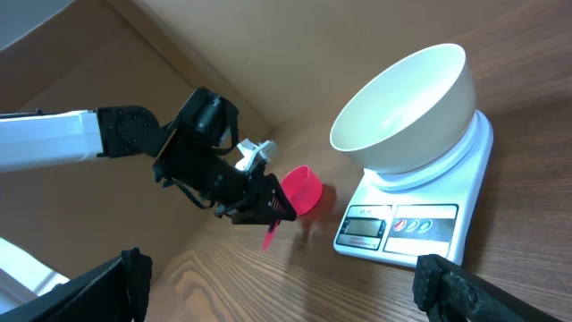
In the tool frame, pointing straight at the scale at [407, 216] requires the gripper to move down.
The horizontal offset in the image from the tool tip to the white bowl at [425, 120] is 13 centimetres to the right.
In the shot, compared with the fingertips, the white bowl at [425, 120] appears higher.
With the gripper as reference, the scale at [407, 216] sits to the right.
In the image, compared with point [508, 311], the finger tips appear higher.
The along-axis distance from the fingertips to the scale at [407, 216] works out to 18 centimetres.
